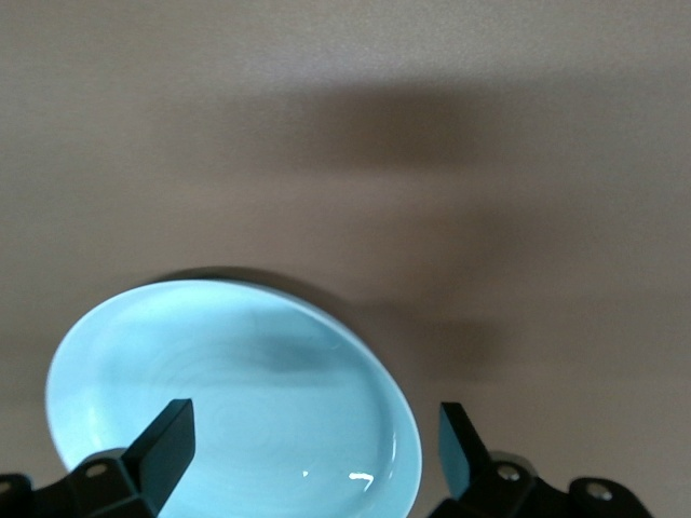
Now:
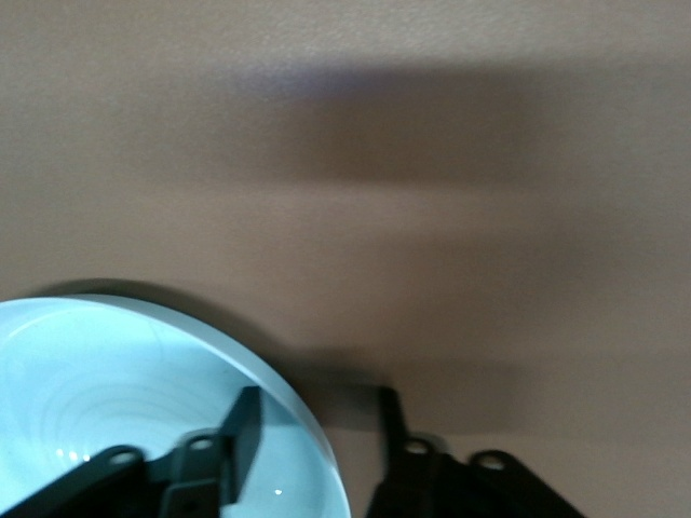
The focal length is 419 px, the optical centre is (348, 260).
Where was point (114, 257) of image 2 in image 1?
[219, 240]
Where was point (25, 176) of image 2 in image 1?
[149, 179]
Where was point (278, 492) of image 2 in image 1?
[351, 430]
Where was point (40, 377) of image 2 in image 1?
[152, 345]
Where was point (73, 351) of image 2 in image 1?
[182, 320]
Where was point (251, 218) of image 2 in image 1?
[331, 201]
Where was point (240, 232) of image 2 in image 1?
[322, 213]
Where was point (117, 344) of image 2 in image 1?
[218, 312]
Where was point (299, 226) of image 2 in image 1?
[370, 205]
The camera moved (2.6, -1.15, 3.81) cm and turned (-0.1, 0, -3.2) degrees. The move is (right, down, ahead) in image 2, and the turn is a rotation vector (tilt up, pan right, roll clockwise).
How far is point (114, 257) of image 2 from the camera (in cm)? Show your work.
In image 1: (219, 240)
Lens distortion: small
Corrected for the turn = (219, 240) rotated by (0.1, 0, 3.2) degrees = (220, 232)
Shift in x = 220 - 114 = 106 px
Pixels from centre = 220 - 348 = -128 px
Depth = (focal length × move right - pixels from centre × move ahead) / shift = (419 × 2.6 - (-128) × 3.81) / 106 = (1089.4 - (-487.68)) / 106 = 1577.08 / 106 = 14.9 cm
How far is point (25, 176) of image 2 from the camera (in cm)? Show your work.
In image 1: (149, 179)
Lens distortion: small
Corrected for the turn = (149, 179) rotated by (0.1, 0, 3.2) degrees = (154, 167)
Shift in x = 154 - 25 = 129 px
Pixels from centre = 154 - 348 = -194 px
Depth = (focal length × move right - pixels from centre × move ahead) / shift = (419 × 2.6 - (-194) × 3.81) / 129 = (1089.4 - (-739.14)) / 129 = 1828.54 / 129 = 14.2 cm
